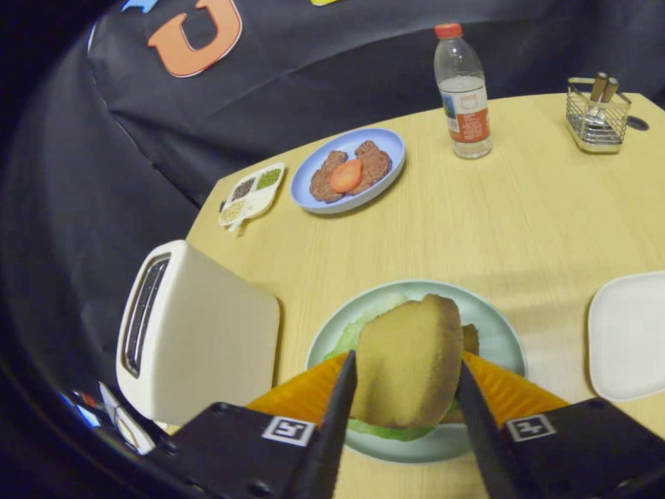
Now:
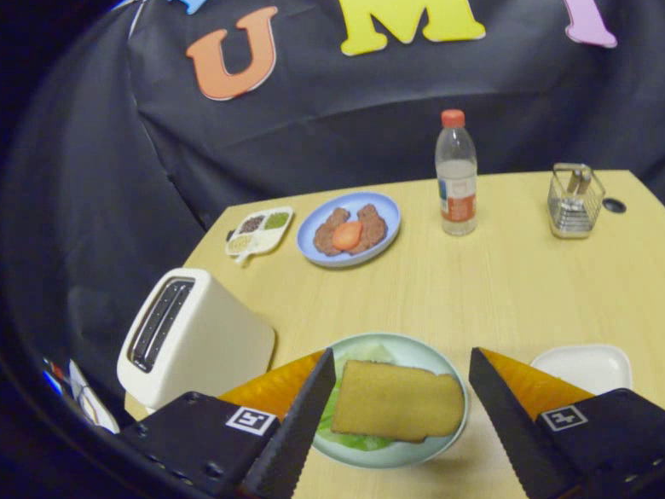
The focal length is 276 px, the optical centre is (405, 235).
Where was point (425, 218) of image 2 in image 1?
[432, 145]
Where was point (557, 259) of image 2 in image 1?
[591, 176]
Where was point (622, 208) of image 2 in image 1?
[645, 126]
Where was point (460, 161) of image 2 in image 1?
[465, 77]
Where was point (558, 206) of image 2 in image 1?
[580, 121]
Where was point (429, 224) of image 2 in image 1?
[438, 151]
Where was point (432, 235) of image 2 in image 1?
[445, 162]
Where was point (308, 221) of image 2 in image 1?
[301, 170]
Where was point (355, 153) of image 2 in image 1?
[343, 97]
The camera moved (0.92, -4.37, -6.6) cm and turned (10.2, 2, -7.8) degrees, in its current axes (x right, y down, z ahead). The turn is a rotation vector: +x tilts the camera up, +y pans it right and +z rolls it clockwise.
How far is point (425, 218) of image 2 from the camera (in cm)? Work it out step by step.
Match in image 1: (432, 145)
Lens distortion: too large to triangulate
Depth by eye ≈ 53.7 cm
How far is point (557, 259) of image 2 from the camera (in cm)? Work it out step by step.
Match in image 1: (591, 176)
Lens distortion: too large to triangulate
Depth by eye ≈ 39.2 cm
